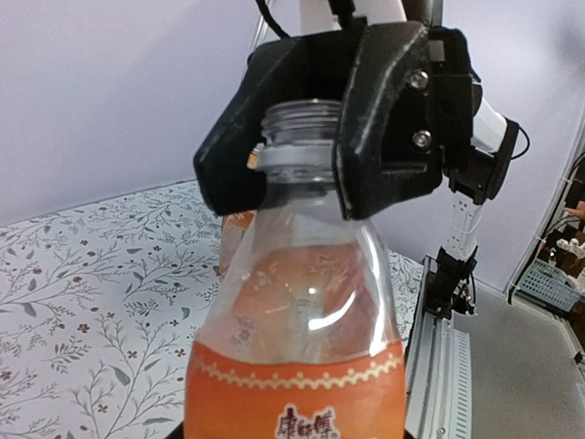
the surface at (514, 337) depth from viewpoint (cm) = 56.7
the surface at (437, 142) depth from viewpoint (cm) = 11.2
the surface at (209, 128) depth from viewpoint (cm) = 94.0
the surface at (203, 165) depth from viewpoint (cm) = 6.8
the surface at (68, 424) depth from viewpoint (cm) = 21.0
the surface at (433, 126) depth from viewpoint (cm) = 10.8
